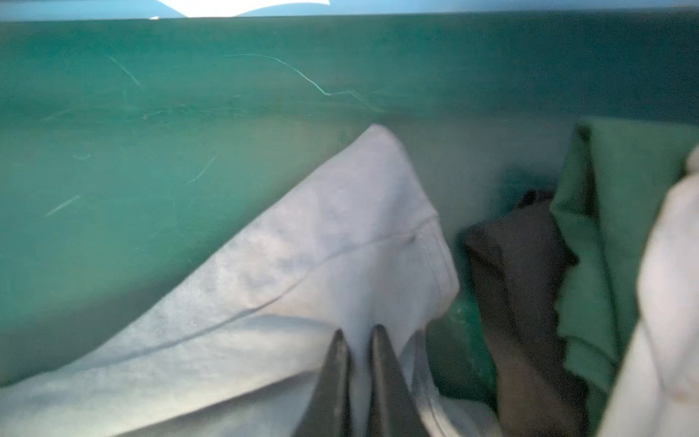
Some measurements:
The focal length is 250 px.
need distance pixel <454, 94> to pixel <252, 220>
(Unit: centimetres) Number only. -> 15.0
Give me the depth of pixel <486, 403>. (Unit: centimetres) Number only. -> 12.8
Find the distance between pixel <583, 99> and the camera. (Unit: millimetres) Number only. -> 157
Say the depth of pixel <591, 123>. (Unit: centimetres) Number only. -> 11.0
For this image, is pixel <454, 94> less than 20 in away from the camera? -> yes
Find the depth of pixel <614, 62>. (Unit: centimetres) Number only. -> 16.1
